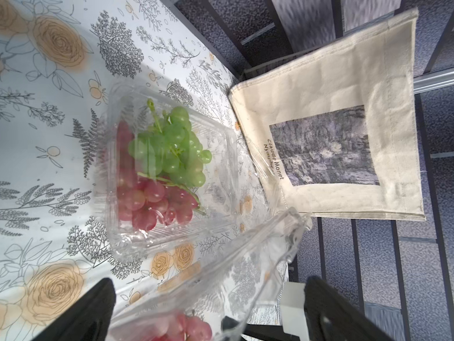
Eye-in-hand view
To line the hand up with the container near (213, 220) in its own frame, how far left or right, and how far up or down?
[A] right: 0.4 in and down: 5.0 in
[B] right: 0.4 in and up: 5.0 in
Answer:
[A]
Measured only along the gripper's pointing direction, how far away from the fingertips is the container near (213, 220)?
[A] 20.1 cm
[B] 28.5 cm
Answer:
[A]
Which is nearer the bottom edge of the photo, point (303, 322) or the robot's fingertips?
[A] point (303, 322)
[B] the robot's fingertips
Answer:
[A]
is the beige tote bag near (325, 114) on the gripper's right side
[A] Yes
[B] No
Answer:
[A]
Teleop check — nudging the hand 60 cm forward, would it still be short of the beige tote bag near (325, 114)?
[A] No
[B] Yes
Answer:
[A]
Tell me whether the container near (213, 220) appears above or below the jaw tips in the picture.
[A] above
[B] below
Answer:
[A]
